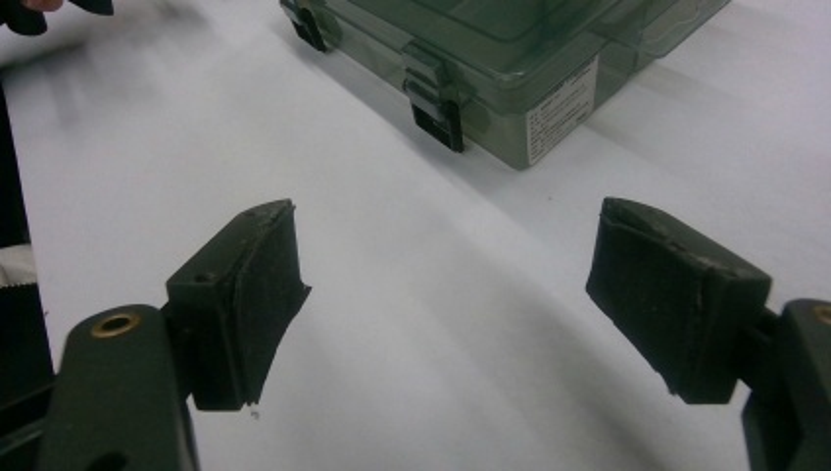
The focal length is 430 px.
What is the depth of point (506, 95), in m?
0.131
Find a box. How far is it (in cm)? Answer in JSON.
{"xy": [506, 67], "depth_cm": 12.9}
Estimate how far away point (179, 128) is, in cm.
24.2
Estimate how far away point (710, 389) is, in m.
0.073
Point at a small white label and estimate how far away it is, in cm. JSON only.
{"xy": [563, 110], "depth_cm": 15.1}
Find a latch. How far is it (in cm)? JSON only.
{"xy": [428, 89], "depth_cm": 15.6}
